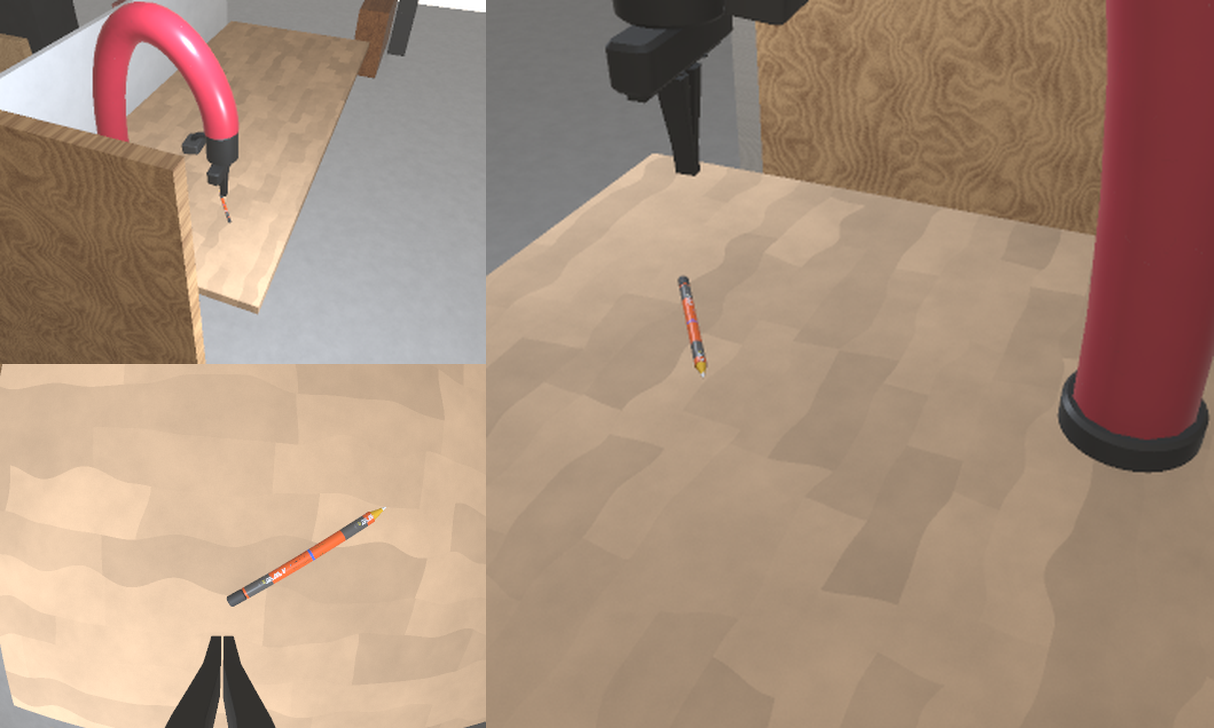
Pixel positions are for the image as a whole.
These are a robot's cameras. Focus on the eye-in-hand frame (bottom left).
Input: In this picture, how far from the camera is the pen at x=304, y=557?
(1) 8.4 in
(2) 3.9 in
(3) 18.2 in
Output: 1
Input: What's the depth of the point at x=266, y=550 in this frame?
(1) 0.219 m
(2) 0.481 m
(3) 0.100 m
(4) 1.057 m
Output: 1
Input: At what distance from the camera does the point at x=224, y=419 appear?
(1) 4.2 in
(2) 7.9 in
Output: 2
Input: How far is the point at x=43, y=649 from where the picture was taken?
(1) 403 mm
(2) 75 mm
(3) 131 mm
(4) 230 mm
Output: 4
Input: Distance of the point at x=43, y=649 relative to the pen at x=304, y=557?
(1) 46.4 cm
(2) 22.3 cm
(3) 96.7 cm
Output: 2
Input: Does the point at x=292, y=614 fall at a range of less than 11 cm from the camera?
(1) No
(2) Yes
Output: 1
